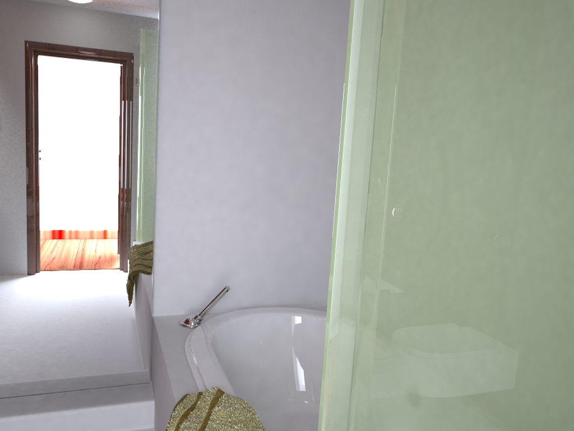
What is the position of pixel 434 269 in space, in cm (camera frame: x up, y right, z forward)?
(-5, 13, 45)

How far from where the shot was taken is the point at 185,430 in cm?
139

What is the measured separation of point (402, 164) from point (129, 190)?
6.11 ft

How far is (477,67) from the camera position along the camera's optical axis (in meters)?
0.40

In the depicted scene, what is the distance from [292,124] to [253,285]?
82 centimetres

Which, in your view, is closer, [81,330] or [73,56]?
[73,56]

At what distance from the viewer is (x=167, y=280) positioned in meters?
2.32

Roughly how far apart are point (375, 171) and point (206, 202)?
1.84 m

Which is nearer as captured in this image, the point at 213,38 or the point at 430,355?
the point at 430,355

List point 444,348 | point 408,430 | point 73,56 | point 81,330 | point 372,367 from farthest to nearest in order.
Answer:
point 81,330, point 73,56, point 372,367, point 408,430, point 444,348

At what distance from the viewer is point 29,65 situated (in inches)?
77.9

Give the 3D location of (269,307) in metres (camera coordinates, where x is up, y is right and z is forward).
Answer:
(-0.45, -0.08, 2.45)

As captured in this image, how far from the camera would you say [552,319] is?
0.33 meters

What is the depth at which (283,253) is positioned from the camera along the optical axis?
2504 mm

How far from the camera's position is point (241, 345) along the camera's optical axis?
2.28 m

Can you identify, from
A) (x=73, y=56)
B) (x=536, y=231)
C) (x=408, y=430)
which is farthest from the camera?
(x=73, y=56)

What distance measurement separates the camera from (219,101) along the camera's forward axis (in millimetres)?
2277

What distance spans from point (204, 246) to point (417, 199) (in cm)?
196

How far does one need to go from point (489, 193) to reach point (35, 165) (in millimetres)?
2045

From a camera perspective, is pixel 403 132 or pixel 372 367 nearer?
pixel 403 132

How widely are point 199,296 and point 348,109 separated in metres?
1.97

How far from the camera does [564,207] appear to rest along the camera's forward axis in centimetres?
33

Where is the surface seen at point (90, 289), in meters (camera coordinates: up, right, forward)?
(-0.32, -0.87, 2.19)
